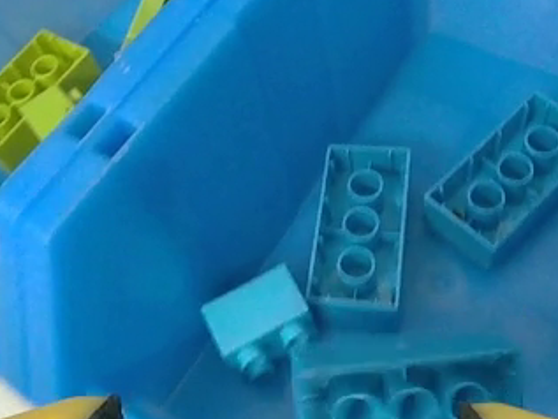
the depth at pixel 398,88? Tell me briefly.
Along the camera's viewing axis, pixel 398,88 is 298 mm out.
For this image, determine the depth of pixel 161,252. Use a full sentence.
From the viewpoint of this photo, pixel 161,252 is 206 mm away.
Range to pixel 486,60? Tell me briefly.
Along the camera's viewing axis, pixel 486,60 is 297 mm out.
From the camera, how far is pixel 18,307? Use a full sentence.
Seen from the camera, pixel 18,307 lies at a depth of 180 mm.
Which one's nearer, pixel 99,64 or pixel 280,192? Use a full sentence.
Of pixel 99,64 and pixel 280,192, nearest the camera position is pixel 280,192.
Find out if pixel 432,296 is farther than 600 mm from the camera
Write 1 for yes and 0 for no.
0
